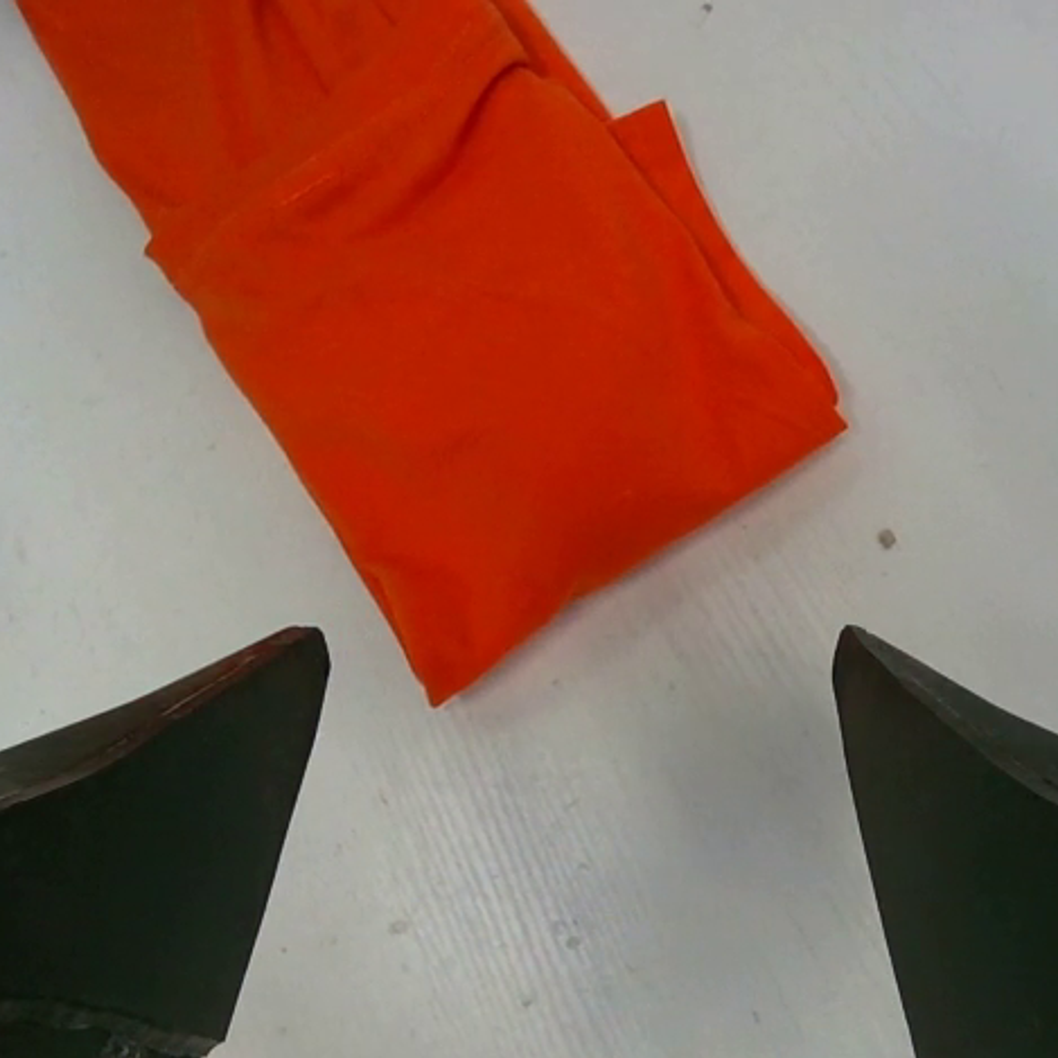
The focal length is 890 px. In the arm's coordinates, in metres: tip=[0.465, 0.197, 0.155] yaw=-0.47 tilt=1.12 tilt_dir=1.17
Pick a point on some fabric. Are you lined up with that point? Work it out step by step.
Fabric: at (470, 287)
Going straight down, the gripper lands at: (652, 704)
Gap right in the picture: about -0.056 m
Gap up in the picture: about 0.130 m
Picture right, in the arm's axes = (cos(yaw), sin(yaw)) = (cos(-0.47), sin(-0.47)) = (0.892, -0.453)
Picture up, in the arm's axes = (-sin(yaw), cos(yaw)) = (0.453, 0.892)
Move = gap right * picture right + gap up * picture up = -0.056 * (0.892, -0.453) + 0.130 * (0.453, 0.892) = (0.009, 0.141) m
Goal = tip + move = (0.465, 0.197) + (0.009, 0.141) = (0.474, 0.338) m
Distance to move = sqrt(0.009^2 + 0.141^2) = 0.141 m
Lined up (within 0.02 m)? 0.141 >= 0.02, so no
